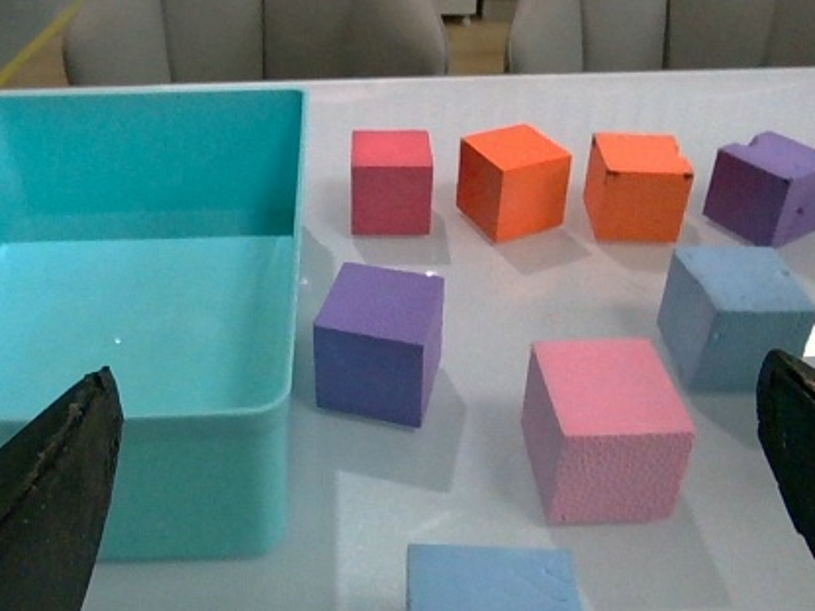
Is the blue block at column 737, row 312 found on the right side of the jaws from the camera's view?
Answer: yes
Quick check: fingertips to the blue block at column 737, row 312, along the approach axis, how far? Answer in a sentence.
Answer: Moving straight along its axis, the tool tip reaches the level of the blue block at column 737, row 312 after 0.249 m.
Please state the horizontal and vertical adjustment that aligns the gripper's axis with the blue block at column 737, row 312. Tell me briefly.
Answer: Go 0.199 m to the right and 0.191 m down.
